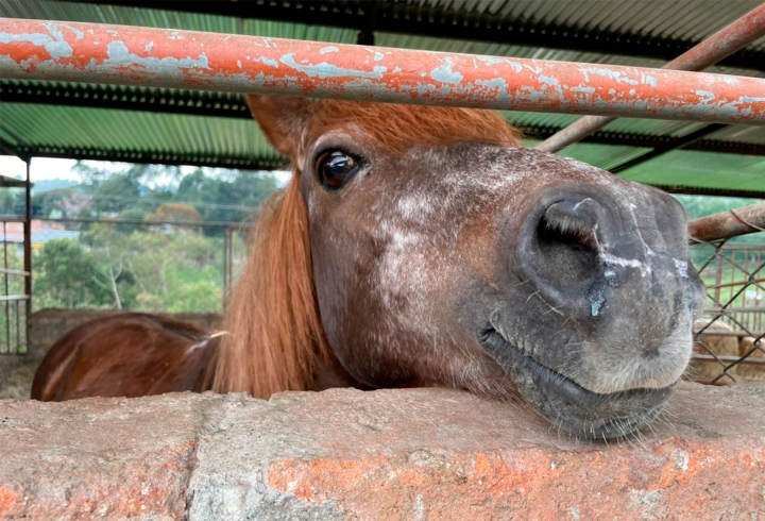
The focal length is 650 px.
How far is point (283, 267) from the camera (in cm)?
130.3
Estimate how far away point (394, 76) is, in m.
0.751
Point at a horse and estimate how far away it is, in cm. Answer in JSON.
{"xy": [434, 275], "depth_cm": 98.8}
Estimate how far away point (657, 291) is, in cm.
75.1
